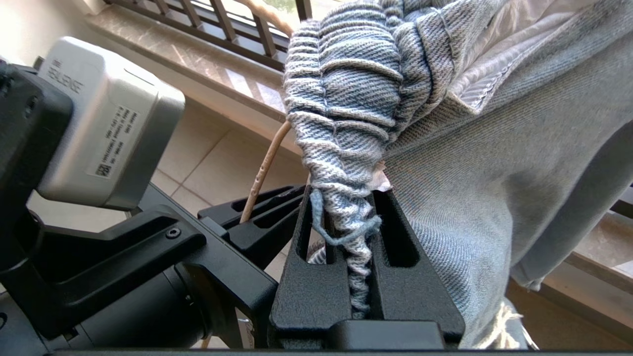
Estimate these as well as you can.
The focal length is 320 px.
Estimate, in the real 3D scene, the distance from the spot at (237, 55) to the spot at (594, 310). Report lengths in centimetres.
Looks like 99.9 centimetres.
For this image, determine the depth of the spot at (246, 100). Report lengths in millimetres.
Maybe 810 millimetres.
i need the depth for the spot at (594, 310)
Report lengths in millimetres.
I'd say 633 millimetres.
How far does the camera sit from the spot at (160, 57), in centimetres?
I'd estimate 92.0 centimetres.
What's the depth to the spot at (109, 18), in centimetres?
Depth: 103.4 centimetres.
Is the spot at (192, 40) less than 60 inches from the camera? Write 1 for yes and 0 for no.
1
